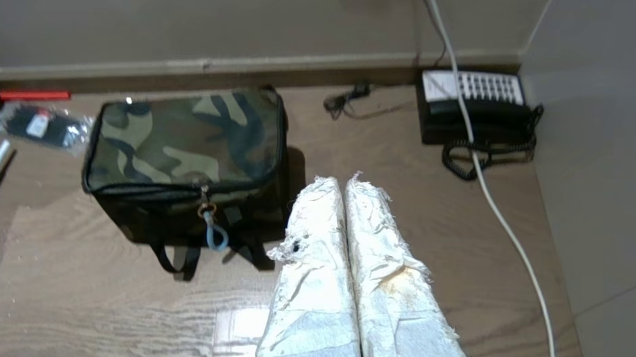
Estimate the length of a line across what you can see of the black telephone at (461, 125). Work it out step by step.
Actual span ~ 21.5 cm
Edge pixels: (420, 123), (534, 129)
Span in the image = sqrt((534 - 420)**2 + (129 - 123)**2) = 114 px
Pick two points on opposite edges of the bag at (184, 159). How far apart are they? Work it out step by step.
Actual span ~ 29.7 cm
Edge pixels: (179, 98), (195, 265)
Span in the image = sqrt((195 - 179)**2 + (265 - 98)**2) = 168 px
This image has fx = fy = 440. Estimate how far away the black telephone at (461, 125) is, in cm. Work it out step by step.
Depth = focal length * actual span / span in the image = 440 * 21.5 / 114 = 83.0 cm
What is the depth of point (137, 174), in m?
0.67
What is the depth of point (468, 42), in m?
0.85
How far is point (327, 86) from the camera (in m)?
0.95
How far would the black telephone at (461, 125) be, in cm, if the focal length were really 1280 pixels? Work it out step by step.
Depth = focal length * actual span / span in the image = 1280 * 21.5 / 114 = 241.4 cm
